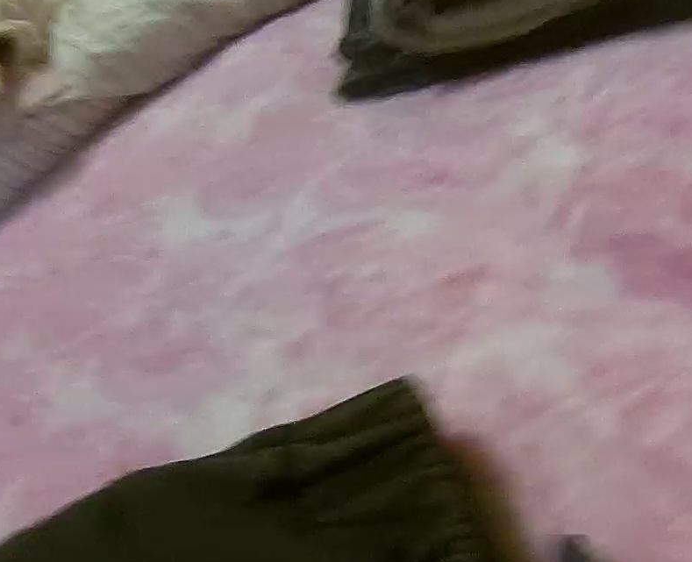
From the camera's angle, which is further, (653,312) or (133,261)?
(133,261)

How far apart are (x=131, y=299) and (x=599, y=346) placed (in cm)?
28.1

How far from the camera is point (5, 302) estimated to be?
0.491 metres

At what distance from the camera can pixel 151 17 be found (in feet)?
2.057

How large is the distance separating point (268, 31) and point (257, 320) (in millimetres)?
447

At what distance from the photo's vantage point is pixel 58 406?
0.346 metres

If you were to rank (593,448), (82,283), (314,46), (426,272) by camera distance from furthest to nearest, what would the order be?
(314,46)
(82,283)
(426,272)
(593,448)

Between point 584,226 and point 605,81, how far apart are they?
0.419 ft

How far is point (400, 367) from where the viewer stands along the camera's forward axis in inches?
9.50

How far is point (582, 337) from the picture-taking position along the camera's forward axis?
21.0 centimetres

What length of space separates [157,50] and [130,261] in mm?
325

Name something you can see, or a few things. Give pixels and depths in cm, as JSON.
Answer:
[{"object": "pink-and-white mottled blanket", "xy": [560, 207], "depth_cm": 26.7}]

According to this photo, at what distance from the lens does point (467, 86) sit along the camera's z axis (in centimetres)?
38.9

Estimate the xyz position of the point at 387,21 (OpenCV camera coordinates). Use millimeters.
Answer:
(20, -160, 381)

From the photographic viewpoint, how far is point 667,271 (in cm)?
21.4

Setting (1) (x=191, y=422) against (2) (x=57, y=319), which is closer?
(1) (x=191, y=422)

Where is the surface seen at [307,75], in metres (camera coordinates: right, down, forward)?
(-0.035, -0.164, 0.506)

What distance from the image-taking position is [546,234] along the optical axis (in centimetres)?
25.7
